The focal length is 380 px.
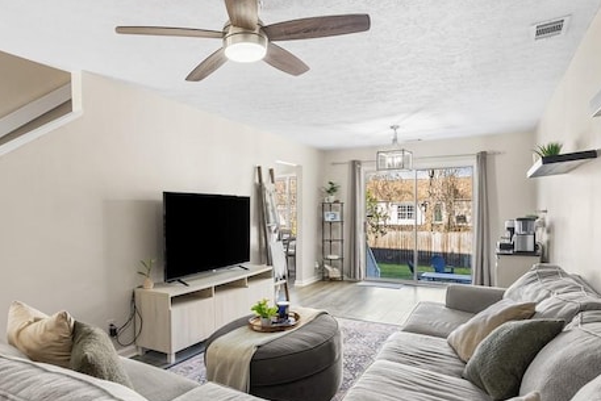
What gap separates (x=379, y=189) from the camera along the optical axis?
7.27 meters

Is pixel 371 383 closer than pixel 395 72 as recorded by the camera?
Yes

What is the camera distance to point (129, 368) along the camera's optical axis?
188cm

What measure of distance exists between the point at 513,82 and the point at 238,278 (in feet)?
11.0

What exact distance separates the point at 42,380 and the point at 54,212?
2.56 meters

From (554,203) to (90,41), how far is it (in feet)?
14.4

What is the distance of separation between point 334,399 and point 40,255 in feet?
8.14

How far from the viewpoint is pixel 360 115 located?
4.81 metres

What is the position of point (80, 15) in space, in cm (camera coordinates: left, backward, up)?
(133, -226, 111)

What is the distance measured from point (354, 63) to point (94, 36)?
1.94m

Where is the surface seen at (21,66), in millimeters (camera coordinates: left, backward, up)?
(2809, -3686, 1343)

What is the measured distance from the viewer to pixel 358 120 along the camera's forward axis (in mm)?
5067

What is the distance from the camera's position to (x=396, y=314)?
4822 millimetres

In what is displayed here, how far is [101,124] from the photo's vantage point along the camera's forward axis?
3.31 meters

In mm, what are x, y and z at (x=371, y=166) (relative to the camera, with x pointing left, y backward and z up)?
(-1270, -7114, 603)

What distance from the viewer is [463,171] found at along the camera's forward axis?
666 cm

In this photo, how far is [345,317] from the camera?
183 inches

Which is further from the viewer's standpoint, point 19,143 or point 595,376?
point 19,143

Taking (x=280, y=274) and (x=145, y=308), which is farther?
(x=280, y=274)

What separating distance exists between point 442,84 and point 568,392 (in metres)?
3.05

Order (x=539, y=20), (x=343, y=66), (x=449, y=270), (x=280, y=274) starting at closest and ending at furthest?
(x=539, y=20)
(x=343, y=66)
(x=280, y=274)
(x=449, y=270)

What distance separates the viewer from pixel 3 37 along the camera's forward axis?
98.5 inches

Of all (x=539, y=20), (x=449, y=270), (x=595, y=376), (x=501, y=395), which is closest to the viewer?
(x=595, y=376)
